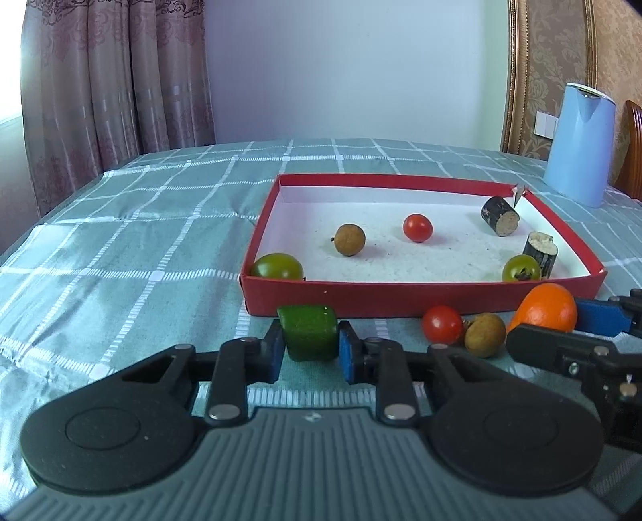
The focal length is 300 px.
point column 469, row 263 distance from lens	24 cm
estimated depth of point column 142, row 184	43 cm
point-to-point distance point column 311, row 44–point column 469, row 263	108 cm
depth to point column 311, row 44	94 cm
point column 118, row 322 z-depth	18 cm
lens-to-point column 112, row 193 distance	41 cm
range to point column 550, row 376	14 cm
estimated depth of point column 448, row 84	89 cm
